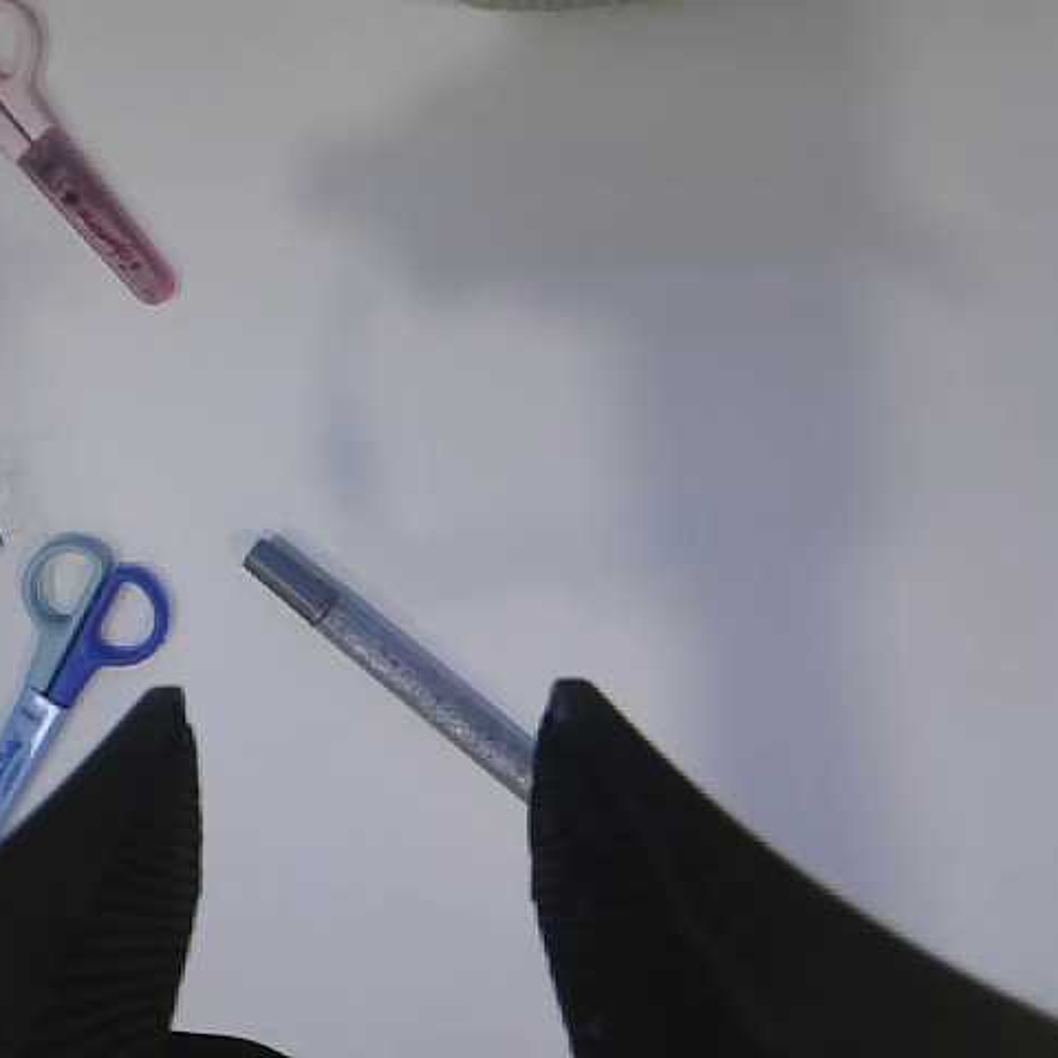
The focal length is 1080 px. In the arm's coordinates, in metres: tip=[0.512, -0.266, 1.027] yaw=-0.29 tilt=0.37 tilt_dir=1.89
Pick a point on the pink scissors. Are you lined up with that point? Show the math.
Pink scissors: at (9, 115)
Going straight down, the gripper lands at: (504, 479)
Gap right in the picture ≈ -0.171 m
Gap up in the picture ≈ 0.121 m
Picture right, in the arm's axes = (cos(yaw), sin(yaw)) = (cos(-0.29), sin(-0.29)) = (0.958, -0.286)
Picture up, in the arm's axes = (-sin(yaw), cos(yaw)) = (0.286, 0.958)
Move = gap right × picture right + gap up × picture up = -0.171 × (0.958, -0.286) + 0.121 × (0.286, 0.958) = (-0.129, 0.165) m
Goal = tip + move = (0.512, -0.266) + (-0.129, 0.165) = (0.383, -0.101) m
Distance to move = √((-0.129)² + 0.165²) = 0.209 m
Lined up (within 0.02 m)? 0.209 ≥ 0.02, so no
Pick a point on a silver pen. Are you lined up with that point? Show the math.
Silver pen: at (441, 699)
Going straight down, the gripper lands at: (504, 479)
Gap right in the picture ≈ -0.019 m
Gap up in the picture ≈ -0.070 m
Picture right, in the arm's axes = (cos(yaw), sin(yaw)) = (cos(-0.29), sin(-0.29)) = (0.958, -0.286)
Picture up, in the arm's axes = (-sin(yaw), cos(yaw)) = (0.286, 0.958)
Move = gap right × picture right + gap up × picture up = -0.019 × (0.958, -0.286) + (-0.070) × (0.286, 0.958) = (-0.038, -0.062) m
Goal = tip + move = (0.512, -0.266) + (-0.038, -0.062) = (0.474, -0.328) m
Distance to move = √((-0.038)² + (-0.062)²) = 0.073 m
Lined up (within 0.02 m)? 0.073 ≥ 0.02, so no
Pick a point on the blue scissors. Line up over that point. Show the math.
Blue scissors: at (73, 649)
Going straight down, the gripper lands at: (504, 479)
Gap right in the picture ≈ -0.147 m
Gap up in the picture ≈ -0.062 m
Picture right, in the arm's axes = (cos(yaw), sin(yaw)) = (cos(-0.29), sin(-0.29)) = (0.958, -0.286)
Picture up, in the arm's axes = (-sin(yaw), cos(yaw)) = (0.286, 0.958)
Move = gap right × picture right + gap up × picture up = -0.147 × (0.958, -0.286) + (-0.062) × (0.286, 0.958) = (-0.159, -0.017) m
Goal = tip + move = (0.512, -0.266) + (-0.159, -0.017) = (0.353, -0.283) m
Distance to move = √((-0.159)² + (-0.017)²) = 0.160 m
Lined up already (within 0.02 m)? 0.160 ≥ 0.02, so no
